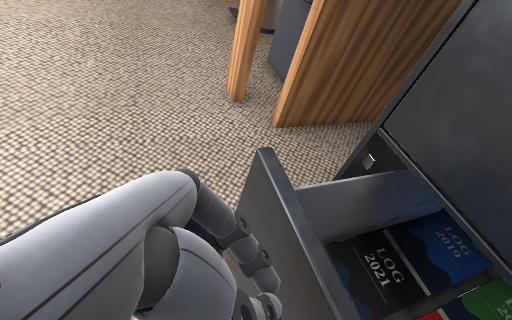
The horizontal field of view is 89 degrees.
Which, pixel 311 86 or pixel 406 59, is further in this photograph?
pixel 406 59

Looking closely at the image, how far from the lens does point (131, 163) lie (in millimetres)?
611

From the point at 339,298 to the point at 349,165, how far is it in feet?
0.688

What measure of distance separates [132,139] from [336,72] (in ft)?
1.881

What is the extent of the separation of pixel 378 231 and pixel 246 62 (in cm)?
56.2

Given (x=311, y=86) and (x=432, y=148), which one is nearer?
(x=432, y=148)

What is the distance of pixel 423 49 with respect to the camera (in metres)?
0.781

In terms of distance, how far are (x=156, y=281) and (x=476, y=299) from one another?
66.7 centimetres

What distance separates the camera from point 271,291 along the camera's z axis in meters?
0.159

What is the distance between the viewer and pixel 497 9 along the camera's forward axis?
191 mm

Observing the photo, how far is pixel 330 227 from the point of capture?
45.5 cm

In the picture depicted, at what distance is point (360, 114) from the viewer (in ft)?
3.027

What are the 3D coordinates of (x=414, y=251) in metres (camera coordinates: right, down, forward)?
(0.330, 0.191, 0.546)

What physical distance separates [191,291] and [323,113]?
32.52 inches

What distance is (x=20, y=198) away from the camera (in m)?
0.500

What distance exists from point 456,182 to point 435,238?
1.470 ft

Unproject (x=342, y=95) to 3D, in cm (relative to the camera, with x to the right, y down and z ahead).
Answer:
(26.8, -20.0, 81.3)

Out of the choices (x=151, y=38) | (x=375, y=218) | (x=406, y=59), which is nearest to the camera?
(x=375, y=218)

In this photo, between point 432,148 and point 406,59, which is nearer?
point 432,148

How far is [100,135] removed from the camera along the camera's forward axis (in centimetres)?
64.4

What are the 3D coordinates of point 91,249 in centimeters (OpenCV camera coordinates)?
(-3.8, 2.1, 6.1)

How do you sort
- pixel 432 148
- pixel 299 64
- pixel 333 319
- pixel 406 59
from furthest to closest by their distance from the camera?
pixel 406 59 → pixel 299 64 → pixel 432 148 → pixel 333 319

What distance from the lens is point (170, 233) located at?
0.088m
